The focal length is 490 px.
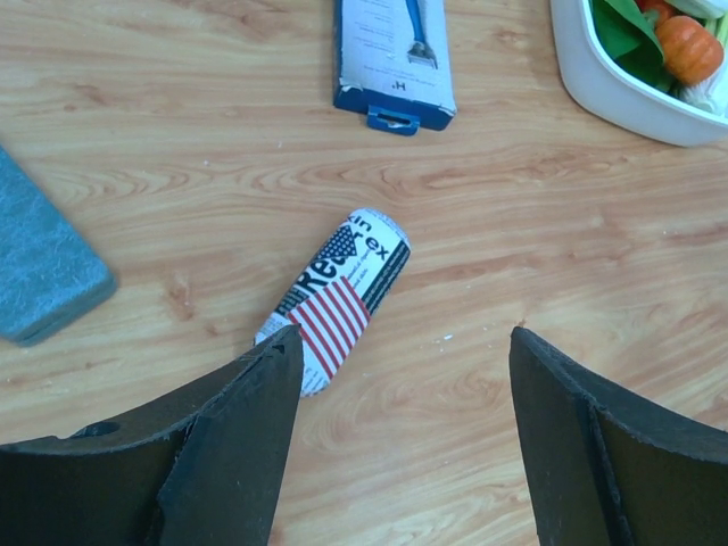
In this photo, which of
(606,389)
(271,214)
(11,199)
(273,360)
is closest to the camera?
(606,389)

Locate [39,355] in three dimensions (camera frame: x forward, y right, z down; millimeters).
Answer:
(322, -201, 51)

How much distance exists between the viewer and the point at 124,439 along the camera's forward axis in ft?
0.227

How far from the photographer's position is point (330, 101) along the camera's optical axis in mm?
469

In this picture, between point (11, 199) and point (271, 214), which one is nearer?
point (11, 199)

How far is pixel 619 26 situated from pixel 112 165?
521 mm

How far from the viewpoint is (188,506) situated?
0.074 metres

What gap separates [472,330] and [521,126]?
0.258 m

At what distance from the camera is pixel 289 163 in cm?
43.0

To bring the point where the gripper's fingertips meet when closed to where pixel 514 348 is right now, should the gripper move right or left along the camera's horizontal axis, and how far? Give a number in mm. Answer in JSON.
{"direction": "right", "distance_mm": 32}

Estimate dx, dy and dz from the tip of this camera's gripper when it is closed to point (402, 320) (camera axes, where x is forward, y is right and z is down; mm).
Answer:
(257, 20, 20)

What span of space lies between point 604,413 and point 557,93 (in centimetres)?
59.2

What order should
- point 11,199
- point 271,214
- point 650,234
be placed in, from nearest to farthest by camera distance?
point 11,199, point 271,214, point 650,234

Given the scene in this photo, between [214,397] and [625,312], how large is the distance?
1.608 ft

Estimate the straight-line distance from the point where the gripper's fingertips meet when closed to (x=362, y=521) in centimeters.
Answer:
24.3

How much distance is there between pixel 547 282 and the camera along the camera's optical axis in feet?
1.531

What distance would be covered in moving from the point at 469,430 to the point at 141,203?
30.5 centimetres

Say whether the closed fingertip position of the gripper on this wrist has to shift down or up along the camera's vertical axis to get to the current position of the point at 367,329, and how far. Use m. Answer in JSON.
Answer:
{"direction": "down", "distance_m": 0.026}

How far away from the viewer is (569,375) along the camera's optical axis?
10.0 cm

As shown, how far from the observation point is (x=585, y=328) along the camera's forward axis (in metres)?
0.459

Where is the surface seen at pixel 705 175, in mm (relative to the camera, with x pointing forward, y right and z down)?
(618, 459, -131)

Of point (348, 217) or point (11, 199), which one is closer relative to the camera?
point (11, 199)

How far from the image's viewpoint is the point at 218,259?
38.0cm

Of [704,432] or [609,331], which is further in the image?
[609,331]

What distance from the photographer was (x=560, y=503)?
0.097 m

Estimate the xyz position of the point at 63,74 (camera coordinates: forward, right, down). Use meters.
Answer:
(0.399, -0.231, -0.153)

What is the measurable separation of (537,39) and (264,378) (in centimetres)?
64.3
